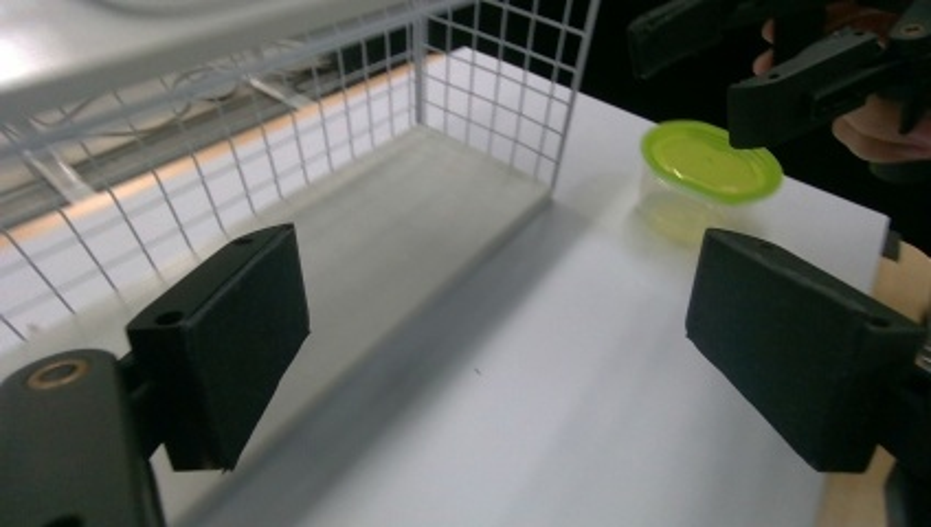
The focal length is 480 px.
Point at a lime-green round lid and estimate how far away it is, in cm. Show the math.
Position in the image: (690, 154)
Edge pixels: (646, 136), (777, 188)
Size in the image = √((777 − 646)² + (188 − 136)²) = 141 px
Real size ≈ 10.2 cm
Depth = focal length × real size / size in the image = 480 × 10.2 / 141 = 34.7 cm
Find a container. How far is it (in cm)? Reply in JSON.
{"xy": [705, 181], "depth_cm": 35.6}
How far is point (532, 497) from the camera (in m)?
0.241
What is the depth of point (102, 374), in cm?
6.1
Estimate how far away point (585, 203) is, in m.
0.416
